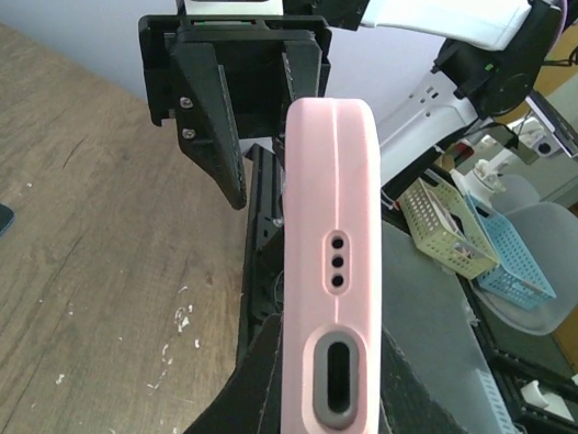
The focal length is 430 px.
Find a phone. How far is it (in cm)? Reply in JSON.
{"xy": [330, 398], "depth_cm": 5.8}
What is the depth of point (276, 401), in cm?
6.0
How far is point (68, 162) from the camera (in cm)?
51.6
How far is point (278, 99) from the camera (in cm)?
24.6
